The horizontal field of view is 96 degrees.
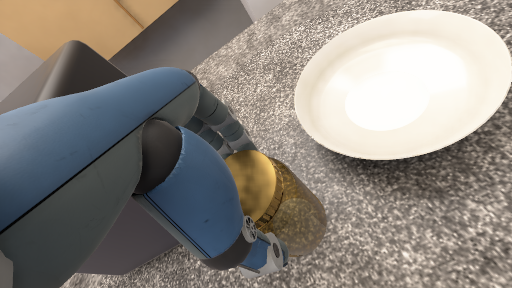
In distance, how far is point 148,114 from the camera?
0.11 meters

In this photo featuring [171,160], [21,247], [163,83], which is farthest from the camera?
[163,83]

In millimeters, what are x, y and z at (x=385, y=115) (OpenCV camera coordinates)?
(198, -44, 358)

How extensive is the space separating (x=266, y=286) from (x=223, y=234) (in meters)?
0.25

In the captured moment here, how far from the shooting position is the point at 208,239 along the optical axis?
0.13 m

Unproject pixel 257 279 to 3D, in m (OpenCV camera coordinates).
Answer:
(0.002, 0.198, 0.342)

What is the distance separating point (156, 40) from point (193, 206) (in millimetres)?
1801

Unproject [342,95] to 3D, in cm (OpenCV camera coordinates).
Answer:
(15.2, -8.5, 41.1)

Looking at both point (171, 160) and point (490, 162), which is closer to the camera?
point (171, 160)

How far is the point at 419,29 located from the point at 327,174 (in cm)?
26.8

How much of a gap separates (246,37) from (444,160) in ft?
1.88

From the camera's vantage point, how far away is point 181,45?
1690 mm

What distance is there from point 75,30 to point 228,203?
4.753 feet

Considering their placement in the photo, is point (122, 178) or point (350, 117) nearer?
point (122, 178)

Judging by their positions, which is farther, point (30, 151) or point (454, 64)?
point (454, 64)

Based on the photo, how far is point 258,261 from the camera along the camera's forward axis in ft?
0.57

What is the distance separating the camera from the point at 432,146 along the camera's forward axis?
28.6 centimetres

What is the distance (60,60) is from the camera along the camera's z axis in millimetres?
288

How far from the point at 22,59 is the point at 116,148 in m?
2.06

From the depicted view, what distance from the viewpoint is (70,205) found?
69 millimetres

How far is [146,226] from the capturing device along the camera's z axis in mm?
346

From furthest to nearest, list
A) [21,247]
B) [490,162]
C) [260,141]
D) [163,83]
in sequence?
[260,141] → [490,162] → [163,83] → [21,247]

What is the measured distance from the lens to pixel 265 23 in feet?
2.19
